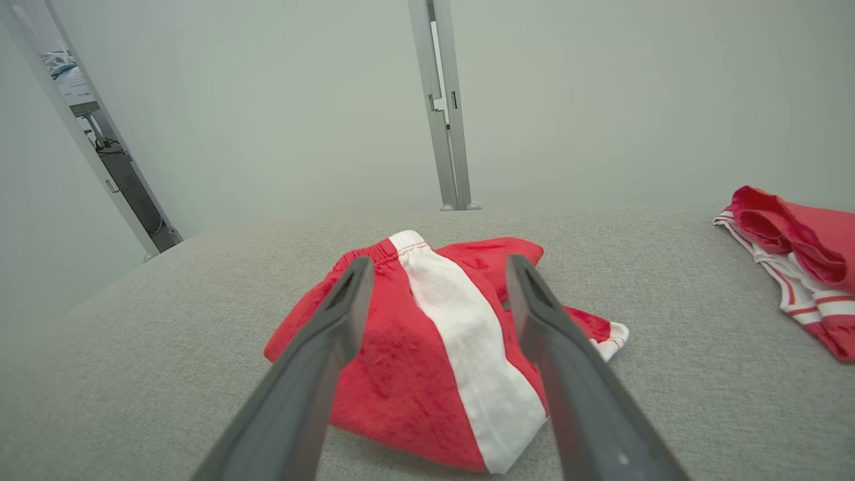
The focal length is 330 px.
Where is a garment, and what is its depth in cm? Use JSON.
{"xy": [441, 396], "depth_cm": 16.8}
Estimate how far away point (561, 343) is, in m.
0.074
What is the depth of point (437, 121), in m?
0.748
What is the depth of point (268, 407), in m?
0.060
